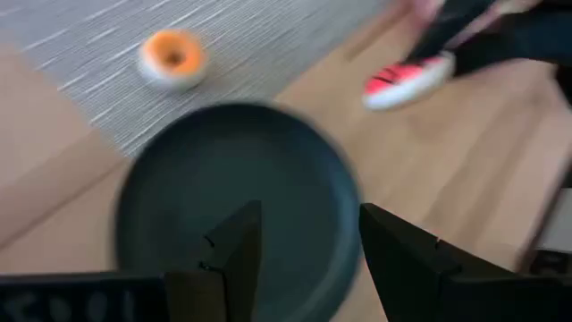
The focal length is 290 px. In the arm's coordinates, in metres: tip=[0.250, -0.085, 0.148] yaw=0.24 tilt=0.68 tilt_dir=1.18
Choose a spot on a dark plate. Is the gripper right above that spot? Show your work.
Dark plate: pixel (224, 189)
Going straight down, the gripper lands at: (224, 218)
Offset right in the picture ≈ -0.001 m
Offset up in the picture ≈ 0.024 m
Picture right, in the arm's axes = (cos(yaw), sin(yaw)) = (cos(0.24), sin(0.24)) = (0.971, 0.238)
Picture up, in the arm's axes = (-sin(yaw), cos(yaw)) = (-0.238, 0.971)
Move = offset right × picture right + offset up × picture up = -0.001 × (0.971, 0.238) + 0.024 × (-0.238, 0.971) = (-0.007, 0.023) m
New position = tip + move = (0.250, -0.085) + (-0.007, 0.023) = (0.243, -0.062) m
Distance to move = √((-0.007)² + 0.023²) = 0.024 m
Lined up (within 0.02 m)? 0.024 ≥ 0.02, so no
